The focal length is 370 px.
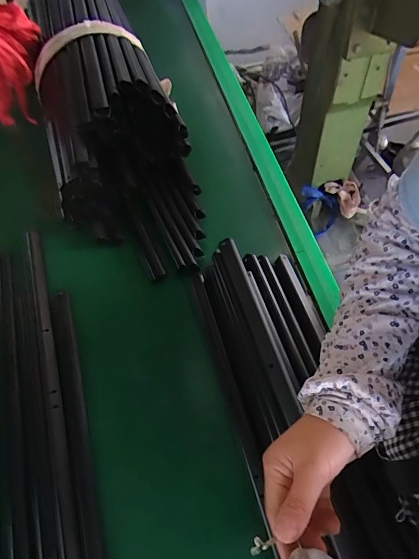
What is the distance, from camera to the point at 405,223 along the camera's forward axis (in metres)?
0.337

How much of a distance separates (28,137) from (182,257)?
538 millimetres

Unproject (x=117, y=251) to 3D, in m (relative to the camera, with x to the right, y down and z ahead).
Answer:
(-0.154, -0.034, 0.636)

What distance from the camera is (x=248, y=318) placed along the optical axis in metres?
0.562

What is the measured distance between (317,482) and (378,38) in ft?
3.702

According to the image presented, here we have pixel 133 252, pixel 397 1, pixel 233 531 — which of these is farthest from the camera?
pixel 397 1

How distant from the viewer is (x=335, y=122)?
126.0 cm

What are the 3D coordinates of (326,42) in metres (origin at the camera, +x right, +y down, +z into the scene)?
(0.311, -0.596, 1.103)

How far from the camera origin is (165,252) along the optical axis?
0.596 metres

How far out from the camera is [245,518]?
1.413ft

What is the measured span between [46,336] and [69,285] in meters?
0.093

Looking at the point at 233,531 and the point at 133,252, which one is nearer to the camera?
the point at 233,531

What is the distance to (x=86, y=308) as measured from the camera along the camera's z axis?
1.866ft

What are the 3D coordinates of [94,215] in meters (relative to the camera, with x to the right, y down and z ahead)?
(-0.189, -0.093, 0.640)

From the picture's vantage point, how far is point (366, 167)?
1.801 m

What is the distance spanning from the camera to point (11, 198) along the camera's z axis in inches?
36.49

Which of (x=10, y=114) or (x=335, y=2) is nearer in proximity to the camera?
(x=10, y=114)

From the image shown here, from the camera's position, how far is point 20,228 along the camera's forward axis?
0.972 m

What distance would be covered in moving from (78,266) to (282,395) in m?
0.385

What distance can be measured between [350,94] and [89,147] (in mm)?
891

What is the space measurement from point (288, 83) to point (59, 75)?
1301 mm

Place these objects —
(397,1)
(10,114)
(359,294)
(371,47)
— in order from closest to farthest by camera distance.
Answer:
1. (359,294)
2. (10,114)
3. (397,1)
4. (371,47)

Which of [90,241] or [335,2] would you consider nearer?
[90,241]
